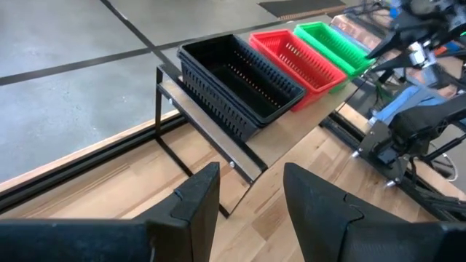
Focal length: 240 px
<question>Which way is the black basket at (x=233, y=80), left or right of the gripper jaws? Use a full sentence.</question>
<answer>Aligning the TCP with the black basket at (x=233, y=80) requires a shift to the left.</answer>
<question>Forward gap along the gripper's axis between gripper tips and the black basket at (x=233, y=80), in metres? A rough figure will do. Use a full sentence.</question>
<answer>Along where the gripper points, the separation between its tips and the black basket at (x=233, y=80) is 0.28 metres.</answer>
